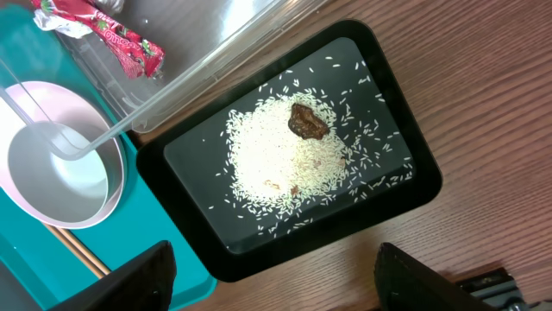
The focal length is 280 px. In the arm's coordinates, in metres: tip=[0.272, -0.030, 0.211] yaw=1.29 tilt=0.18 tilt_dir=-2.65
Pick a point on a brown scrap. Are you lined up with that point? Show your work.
Brown scrap: at (307, 126)
Spot straight below the gripper: (300, 133)
Error right in the image ≈ 0.006 m
Error up in the image ≈ 0.007 m
Image right, in the arm's axes = (cos(yaw), sin(yaw)) = (cos(1.29), sin(1.29)) = (0.277, 0.961)
Image up, in the arm's axes = (-sin(yaw), cos(yaw)) = (-0.961, 0.277)
Move = error right × image right + error up × image up = 0.006 × (0.277, 0.961) + 0.007 × (-0.961, 0.277) = (-0.005, 0.008) m
Goal = tip + move = (0.272, -0.030) + (-0.005, 0.008) = (0.267, -0.022) m
Distance to move = √((-0.005)² + 0.008²) = 0.009 m
Lined up (within 0.02 m)? 0.009 < 0.02, so yes
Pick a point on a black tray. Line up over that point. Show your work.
Black tray: at (181, 160)
Spot straight below the gripper: (300, 133)
Error right in the image ≈ -0.142 m
Error up in the image ≈ -0.044 m
Image right, in the arm's axes = (cos(yaw), sin(yaw)) = (cos(1.29), sin(1.29)) = (0.277, 0.961)
Image up, in the arm's axes = (-sin(yaw), cos(yaw)) = (-0.961, 0.277)
Move = error right × image right + error up × image up = -0.142 × (0.277, 0.961) + (-0.044) × (-0.961, 0.277) = (0.003, -0.149) m
Goal = tip + move = (0.272, -0.030) + (0.003, -0.149) = (0.275, -0.179) m
Distance to move = √(0.003² + (-0.149)²) = 0.149 m
Lined up before the move (within 0.02 m)? 0.149 ≥ 0.02, so no
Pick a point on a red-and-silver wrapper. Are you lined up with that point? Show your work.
Red-and-silver wrapper: at (141, 55)
Spot straight below the gripper: (300, 133)
Error right in the image ≈ -0.147 m
Error up in the image ≈ 0.073 m
Image right, in the arm's axes = (cos(yaw), sin(yaw)) = (cos(1.29), sin(1.29)) = (0.277, 0.961)
Image up, in the arm's axes = (-sin(yaw), cos(yaw)) = (-0.961, 0.277)
Move = error right × image right + error up × image up = -0.147 × (0.277, 0.961) + 0.073 × (-0.961, 0.277) = (-0.111, -0.121) m
Goal = tip + move = (0.272, -0.030) + (-0.111, -0.121) = (0.161, -0.151) m
Distance to move = √((-0.111)² + (-0.121)²) = 0.164 m
Lined up (within 0.02 m)? 0.164 ≥ 0.02, so no
